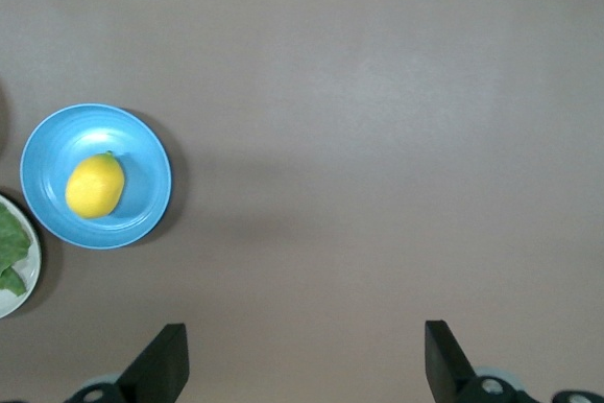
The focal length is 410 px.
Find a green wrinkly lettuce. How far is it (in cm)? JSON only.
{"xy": [13, 238], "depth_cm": 56.0}
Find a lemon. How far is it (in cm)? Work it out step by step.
Position in the image: (96, 183)
Edge pixels: (85, 159), (104, 215)
Span in pixels = sqrt((104 - 85)^2 + (215 - 159)^2) = 59 px
True span: about 7.6 cm
Depth = focal length * true span / span in pixels = 410 * 7.6 / 59 = 52.8 cm
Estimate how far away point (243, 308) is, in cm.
60.2
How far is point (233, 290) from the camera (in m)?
0.598
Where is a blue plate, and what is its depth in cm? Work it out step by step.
Position in the image: (82, 131)
Edge pixels: (21, 176), (170, 176)
Span in pixels = 170 - 21 = 149 px
True span: about 19.8 cm
Depth = focal length * true span / span in pixels = 410 * 19.8 / 149 = 54.5 cm
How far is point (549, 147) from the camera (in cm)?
58.7
